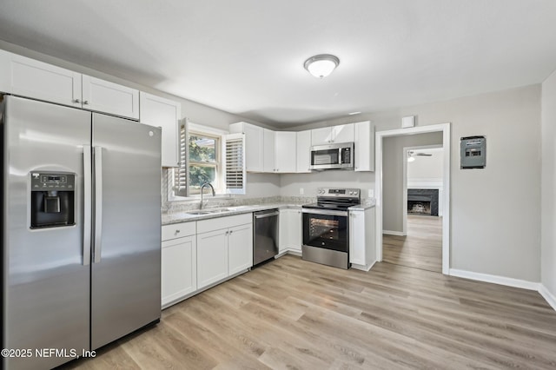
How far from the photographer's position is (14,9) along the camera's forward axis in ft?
5.35

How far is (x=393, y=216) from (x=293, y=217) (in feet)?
10.6

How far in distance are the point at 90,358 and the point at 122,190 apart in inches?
50.6

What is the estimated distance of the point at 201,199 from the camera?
347cm

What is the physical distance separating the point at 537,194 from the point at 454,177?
839 millimetres

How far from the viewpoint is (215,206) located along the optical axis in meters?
3.75

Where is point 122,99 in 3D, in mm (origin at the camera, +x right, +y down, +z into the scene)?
(-1520, -839, 2332)

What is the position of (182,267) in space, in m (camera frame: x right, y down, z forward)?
(-1.02, 0.89, 2.56)

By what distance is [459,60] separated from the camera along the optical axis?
231 cm

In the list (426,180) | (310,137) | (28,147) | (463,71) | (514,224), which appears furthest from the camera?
(426,180)

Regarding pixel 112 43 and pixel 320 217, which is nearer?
pixel 112 43

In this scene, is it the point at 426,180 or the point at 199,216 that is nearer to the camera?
the point at 199,216

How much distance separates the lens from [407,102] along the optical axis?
140 inches

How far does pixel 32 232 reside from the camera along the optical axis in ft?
5.03

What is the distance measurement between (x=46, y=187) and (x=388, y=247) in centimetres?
520

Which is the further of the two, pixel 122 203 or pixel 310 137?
pixel 310 137

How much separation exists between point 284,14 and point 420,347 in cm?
274

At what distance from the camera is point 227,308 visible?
2.50m

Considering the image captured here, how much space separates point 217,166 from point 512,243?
13.9 ft

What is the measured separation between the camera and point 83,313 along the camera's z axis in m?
1.74

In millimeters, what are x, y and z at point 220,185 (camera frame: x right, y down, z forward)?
(-967, 7, 3980)

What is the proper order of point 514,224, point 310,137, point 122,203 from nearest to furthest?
point 122,203 → point 514,224 → point 310,137

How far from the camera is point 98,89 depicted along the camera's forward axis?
2.17m
